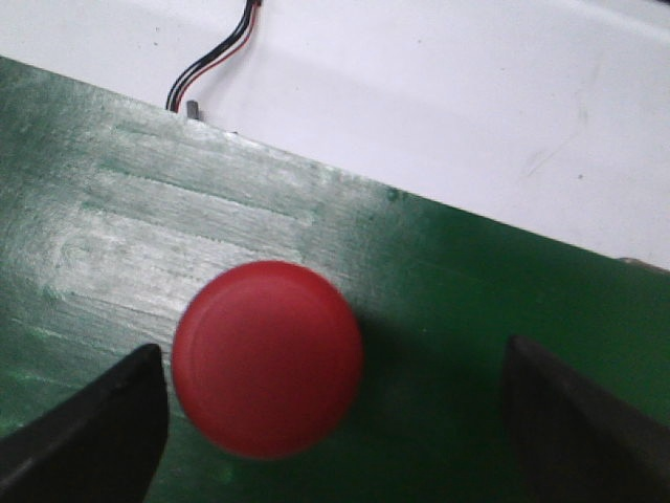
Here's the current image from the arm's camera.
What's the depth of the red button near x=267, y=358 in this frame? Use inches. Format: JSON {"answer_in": 4.3}
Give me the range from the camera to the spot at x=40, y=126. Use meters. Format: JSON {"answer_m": 0.186}
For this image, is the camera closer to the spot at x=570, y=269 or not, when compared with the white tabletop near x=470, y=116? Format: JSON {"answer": true}
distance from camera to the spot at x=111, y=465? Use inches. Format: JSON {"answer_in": 3.5}
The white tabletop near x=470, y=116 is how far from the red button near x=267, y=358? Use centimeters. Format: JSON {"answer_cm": 20.3}
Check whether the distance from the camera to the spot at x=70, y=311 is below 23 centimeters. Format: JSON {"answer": true}
